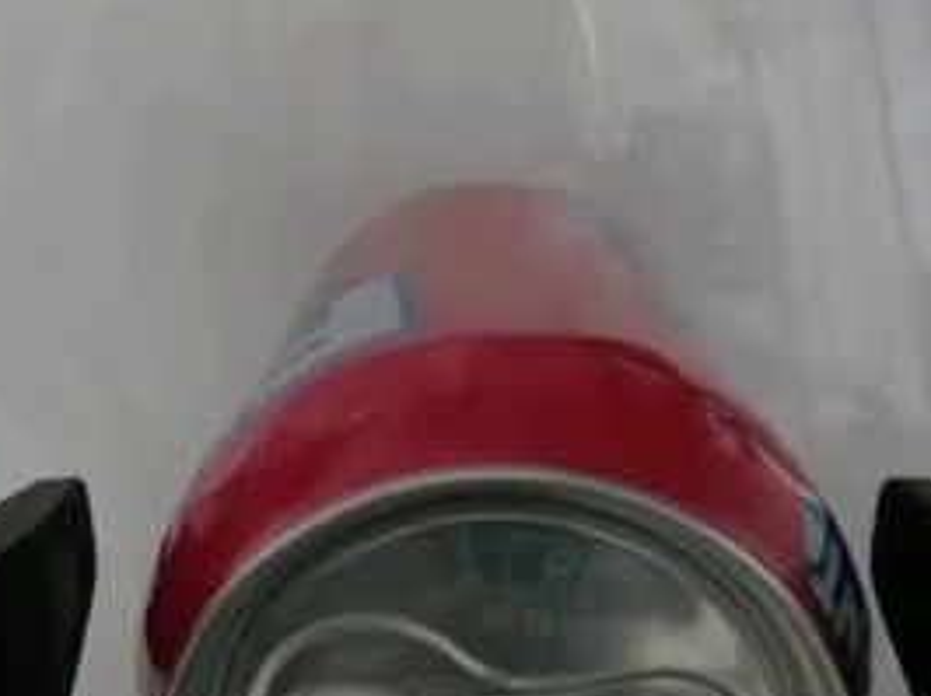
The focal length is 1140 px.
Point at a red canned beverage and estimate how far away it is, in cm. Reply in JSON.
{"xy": [505, 627], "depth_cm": 8.7}
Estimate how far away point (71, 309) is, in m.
0.207
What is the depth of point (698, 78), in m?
0.188
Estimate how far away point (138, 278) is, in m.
0.204
